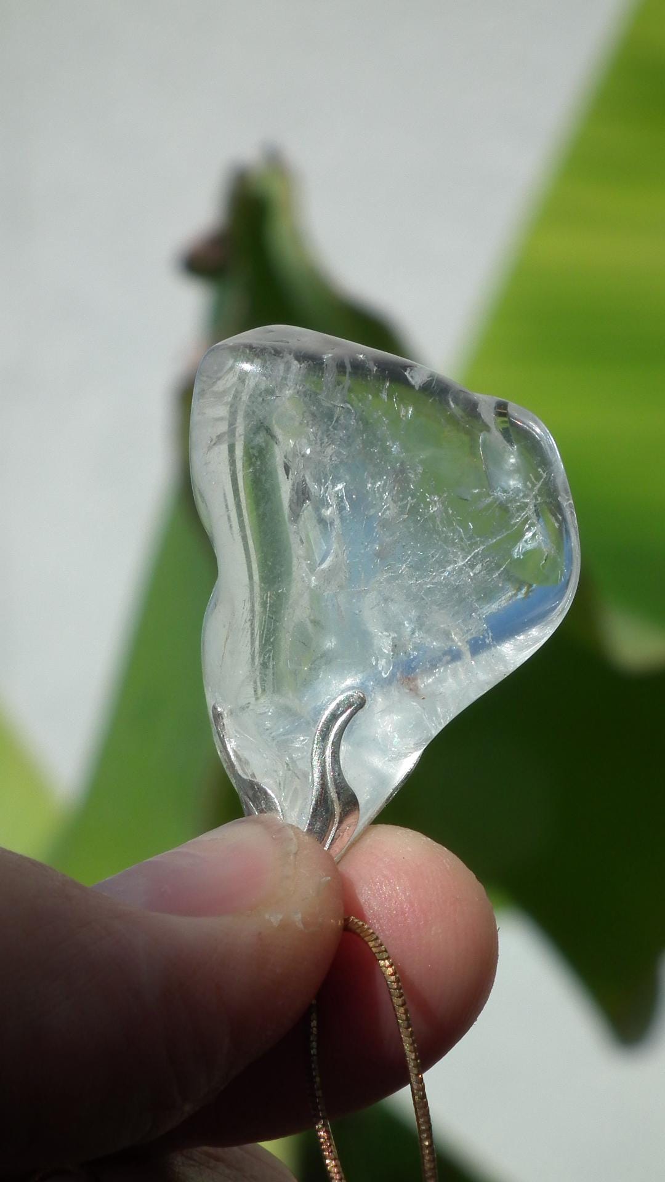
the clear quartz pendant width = 25 millimeters
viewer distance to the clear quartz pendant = 102 millimeters
